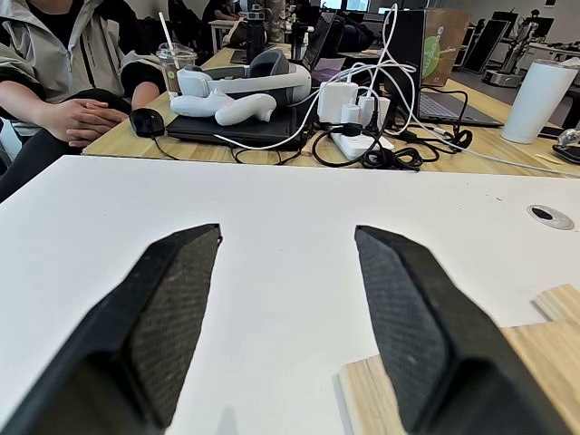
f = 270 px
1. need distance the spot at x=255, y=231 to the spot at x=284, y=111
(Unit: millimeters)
404 mm
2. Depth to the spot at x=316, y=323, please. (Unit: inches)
9.4 in
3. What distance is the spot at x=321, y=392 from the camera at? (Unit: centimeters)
19.5 cm
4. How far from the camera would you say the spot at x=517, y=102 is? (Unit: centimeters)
63.9 cm
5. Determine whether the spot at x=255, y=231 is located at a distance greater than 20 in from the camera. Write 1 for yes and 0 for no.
0
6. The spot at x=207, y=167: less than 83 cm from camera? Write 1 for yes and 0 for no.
1
